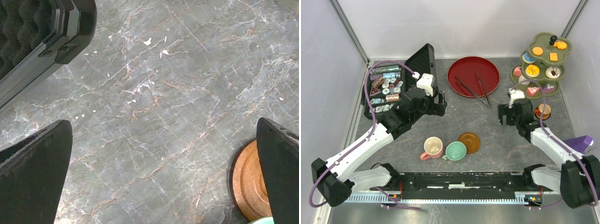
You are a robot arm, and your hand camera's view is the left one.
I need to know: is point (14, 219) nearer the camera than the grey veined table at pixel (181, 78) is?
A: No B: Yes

B

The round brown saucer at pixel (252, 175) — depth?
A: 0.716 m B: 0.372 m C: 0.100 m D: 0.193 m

B

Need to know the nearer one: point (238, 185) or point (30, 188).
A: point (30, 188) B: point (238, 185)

A

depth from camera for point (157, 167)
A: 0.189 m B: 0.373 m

B

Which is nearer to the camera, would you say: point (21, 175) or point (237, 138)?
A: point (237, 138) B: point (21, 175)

B

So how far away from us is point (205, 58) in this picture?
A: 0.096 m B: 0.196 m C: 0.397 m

C

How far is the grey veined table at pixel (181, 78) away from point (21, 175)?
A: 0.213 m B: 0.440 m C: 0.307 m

C

